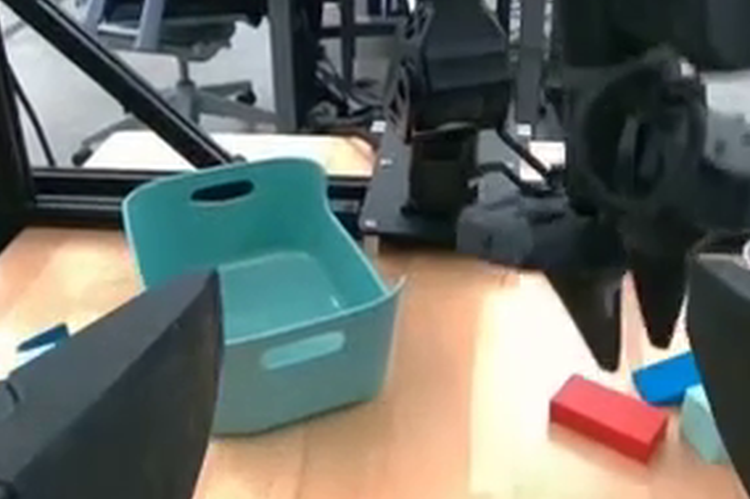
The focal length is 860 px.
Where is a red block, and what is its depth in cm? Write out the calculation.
Position in the image: (595, 410)
Edge pixels: (557, 393), (660, 440)
Span in the image = sqrt((660 - 557)^2 + (440 - 393)^2) = 113 px
Real span ≈ 6.1 cm
Depth = focal length * real span / span in the image = 860 * 6.1 / 113 = 46.4 cm
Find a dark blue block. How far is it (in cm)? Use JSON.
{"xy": [666, 378], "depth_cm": 51.7}
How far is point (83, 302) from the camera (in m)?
0.618
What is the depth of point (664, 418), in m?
0.480
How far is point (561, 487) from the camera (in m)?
0.455
